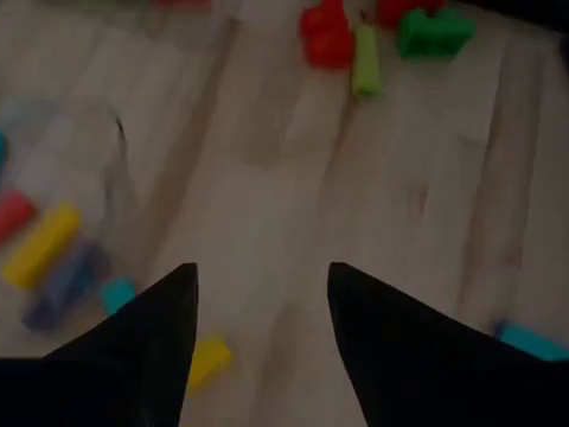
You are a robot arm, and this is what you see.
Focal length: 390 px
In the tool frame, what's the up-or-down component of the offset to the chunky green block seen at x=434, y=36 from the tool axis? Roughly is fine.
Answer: up 94 mm
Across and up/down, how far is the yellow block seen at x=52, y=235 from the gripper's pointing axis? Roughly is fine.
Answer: left 154 mm, down 63 mm
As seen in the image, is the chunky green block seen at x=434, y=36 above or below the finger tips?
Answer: above
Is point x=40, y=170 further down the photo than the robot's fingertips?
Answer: no
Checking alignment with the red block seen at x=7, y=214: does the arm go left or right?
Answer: left
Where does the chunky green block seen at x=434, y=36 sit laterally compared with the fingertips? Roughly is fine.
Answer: right 185 mm
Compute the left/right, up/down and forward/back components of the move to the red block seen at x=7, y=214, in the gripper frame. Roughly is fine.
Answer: left 194 mm, down 48 mm, forward 195 mm
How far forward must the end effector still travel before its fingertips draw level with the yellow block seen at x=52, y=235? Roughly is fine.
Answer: 185 mm
